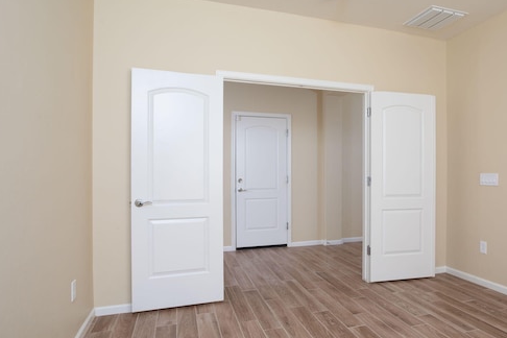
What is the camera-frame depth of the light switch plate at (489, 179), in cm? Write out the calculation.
Opposite edges: (479, 179), (498, 179)
Physical size parallel to the image plane ≈ 20.9 cm
Apparent size = 498 - 479 = 19 px
Focal length ≈ 330 px
Distance = focal length × physical size / apparent size = 330 × 20.9 / 19 = 363.0 cm
